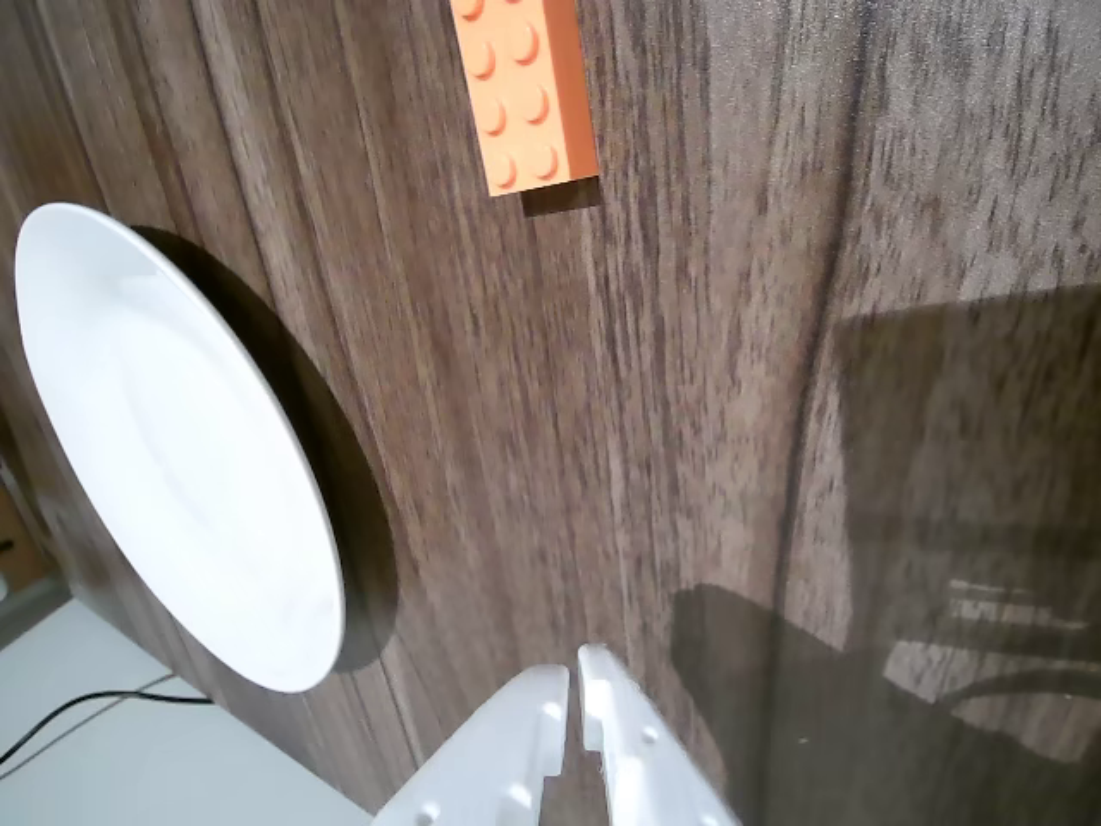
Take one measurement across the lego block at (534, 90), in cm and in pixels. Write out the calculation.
Actual size ~ 2.0 cm
Opposite edges: (470, 99), (586, 83)
Size in pixels = sqrt((586 - 470)**2 + (99 - 83)**2) = 117 px
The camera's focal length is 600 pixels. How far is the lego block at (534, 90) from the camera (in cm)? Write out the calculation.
Depth = focal length * actual size / size in pixels = 600 * 2.0 / 117 = 10.3 cm
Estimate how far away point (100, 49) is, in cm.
18.6
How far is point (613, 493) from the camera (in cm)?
13.4
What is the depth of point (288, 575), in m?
0.229
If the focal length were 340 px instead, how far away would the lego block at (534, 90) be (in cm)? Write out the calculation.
Depth = focal length * actual size / size in pixels = 340 * 2.0 / 117 = 5.8 cm
